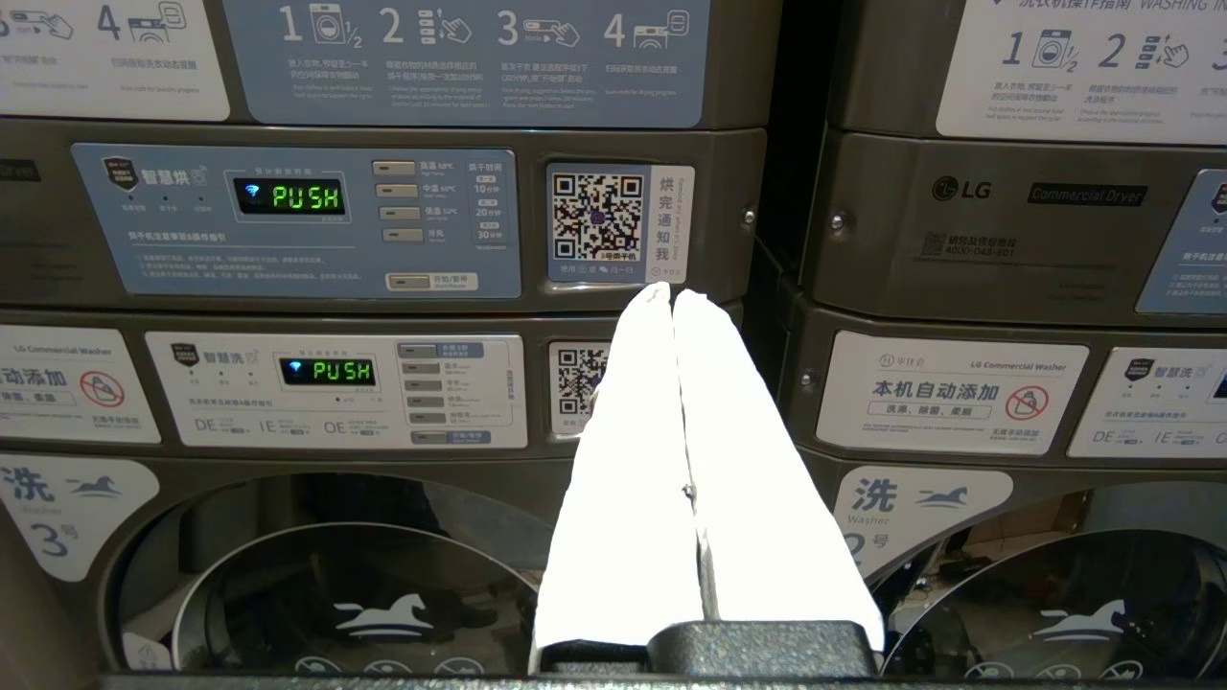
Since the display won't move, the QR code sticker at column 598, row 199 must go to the left in the image to meet it.
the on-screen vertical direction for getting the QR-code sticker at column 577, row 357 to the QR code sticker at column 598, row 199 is up
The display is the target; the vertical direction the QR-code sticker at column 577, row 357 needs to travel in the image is up.
